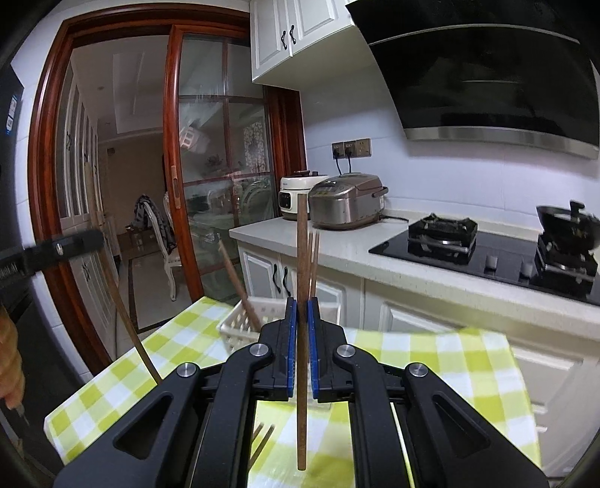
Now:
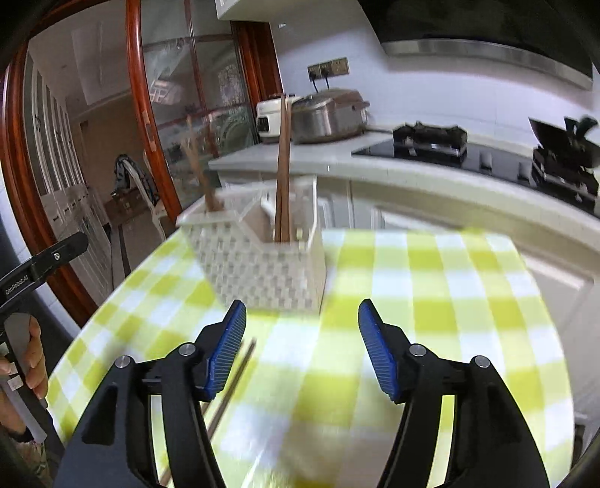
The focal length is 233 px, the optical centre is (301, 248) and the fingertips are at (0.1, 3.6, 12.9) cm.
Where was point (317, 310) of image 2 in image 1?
[327, 405]
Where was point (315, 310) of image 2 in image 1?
[326, 405]
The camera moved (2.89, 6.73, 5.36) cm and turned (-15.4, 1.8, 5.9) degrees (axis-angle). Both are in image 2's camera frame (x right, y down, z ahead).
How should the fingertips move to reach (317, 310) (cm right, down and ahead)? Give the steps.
In image 1: (327, 405)
Lens distortion: too large to triangulate
Depth ≈ 27.4 cm
Right of the camera ≈ 1.8 cm
Down from the camera ≈ 7.5 cm
From the fingertips = (right, down, depth) − fingertips = (1.8, 7.5, 27.4) − (0.1, 3.6, 12.9) = (1.7, 3.9, 14.5) cm
Would closing now pinch that exact spot? no
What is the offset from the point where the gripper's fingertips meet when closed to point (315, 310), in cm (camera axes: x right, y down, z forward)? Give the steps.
In image 1: (326, 405)
Lens distortion: too large to triangulate
Depth ≈ 27.4 cm
Right of the camera ≈ 1.6 cm
Down from the camera ≈ 7.5 cm
From the fingertips = (right, down, depth) − fingertips = (1.6, 7.5, 27.4) − (0.1, 3.6, 12.9) = (1.5, 3.9, 14.5) cm
Would closing now pinch that exact spot? no
